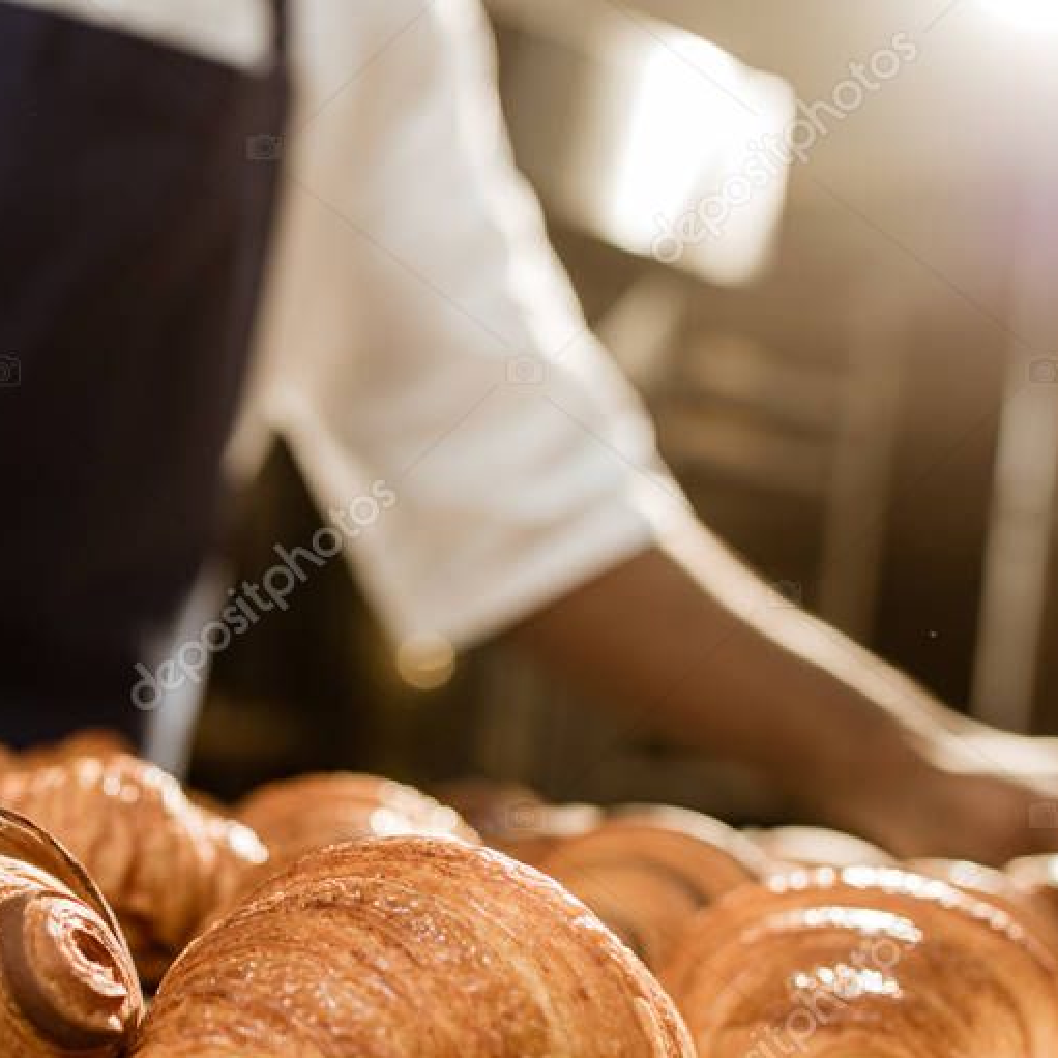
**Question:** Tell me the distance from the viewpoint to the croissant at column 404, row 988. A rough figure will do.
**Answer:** Around 56 cm.

